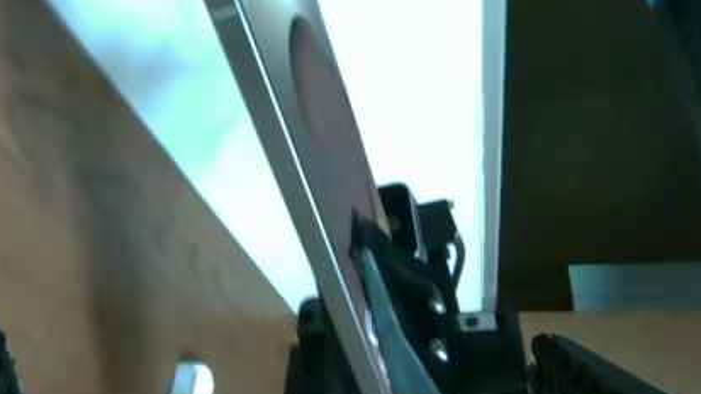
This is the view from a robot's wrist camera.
From the lens, point 75,196 is about 482mm away.
From the viewpoint of this photo, point 700,335 is 947mm away.
The direct distance between point 555,24 and point 557,12 works out to 48mm.
The scene depth at point 555,24 is 1510mm.
The depth of point 557,12 is 1534mm.
Looking through the camera, point 236,267 is about 865mm away.
